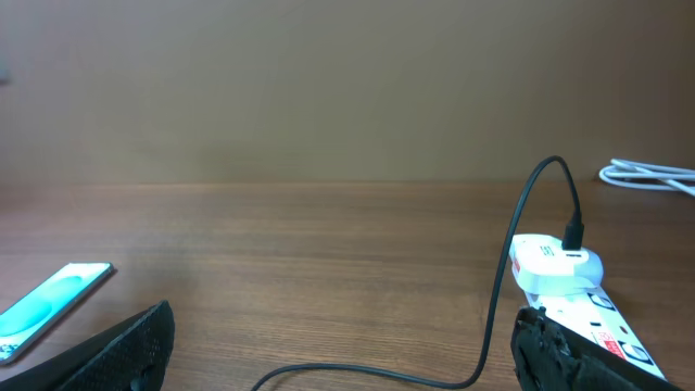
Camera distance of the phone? 0.374 m
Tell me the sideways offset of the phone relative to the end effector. 0.331 m left
